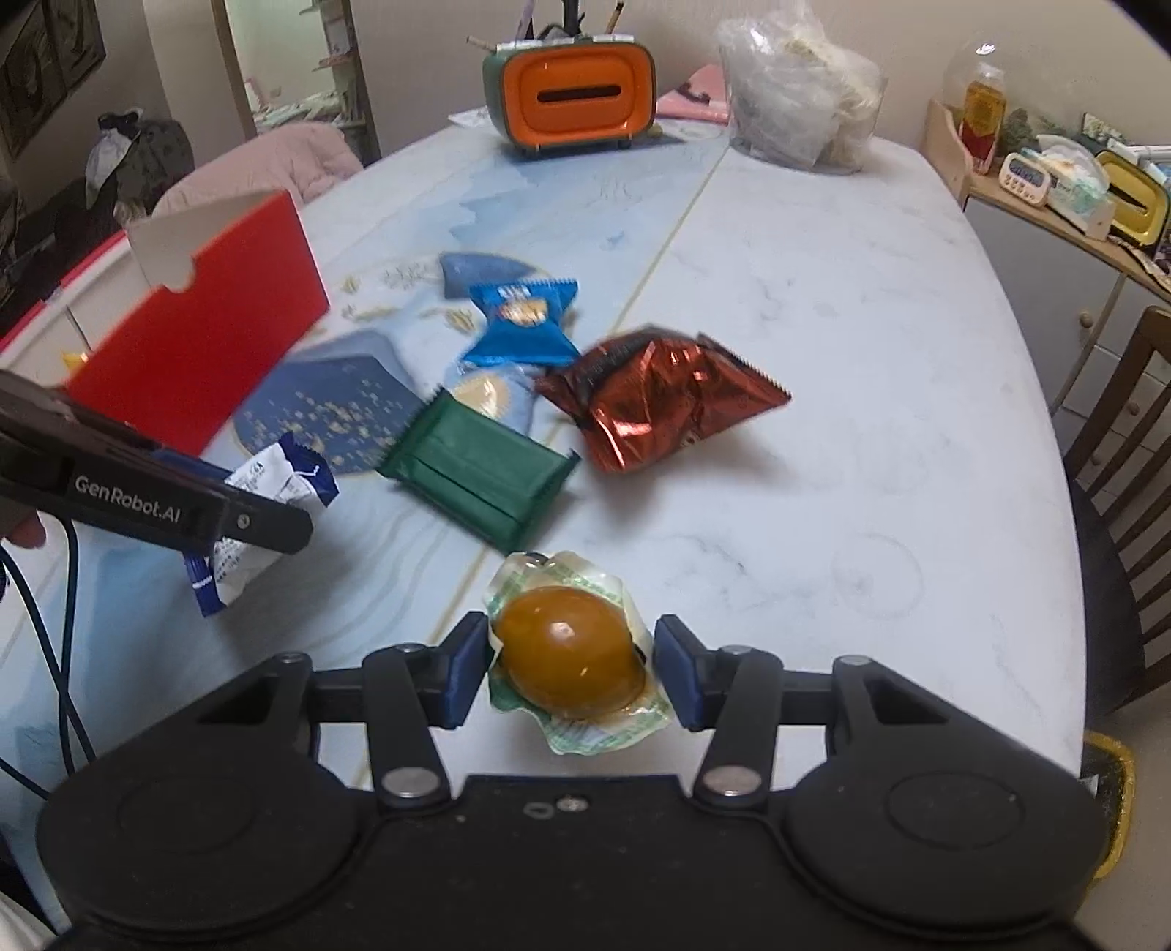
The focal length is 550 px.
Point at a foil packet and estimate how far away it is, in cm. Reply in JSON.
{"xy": [652, 391], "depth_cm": 22.4}
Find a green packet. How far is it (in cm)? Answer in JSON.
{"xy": [522, 573], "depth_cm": 14.7}
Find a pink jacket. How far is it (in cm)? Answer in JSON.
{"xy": [302, 159], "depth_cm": 89.5}
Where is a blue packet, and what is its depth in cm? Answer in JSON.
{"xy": [522, 312], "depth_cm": 28.3}
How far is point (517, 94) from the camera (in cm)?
48.6
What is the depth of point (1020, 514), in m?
0.222
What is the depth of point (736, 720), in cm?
7.1
